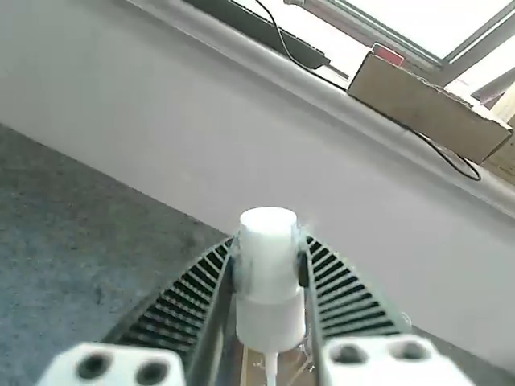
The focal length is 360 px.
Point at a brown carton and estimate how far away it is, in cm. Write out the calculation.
Location: (426, 104)
Edge pixels: (356, 72), (498, 147)
Size in the image = √((498 − 356)² + (147 − 72)²) = 161 px
Physical size ≈ 20.7 cm
Distance from the camera = focal length × physical size / size in the image = 360 × 20.7 / 161 = 46.3 cm
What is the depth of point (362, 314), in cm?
8.9
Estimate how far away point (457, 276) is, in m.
0.56
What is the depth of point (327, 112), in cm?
46.7
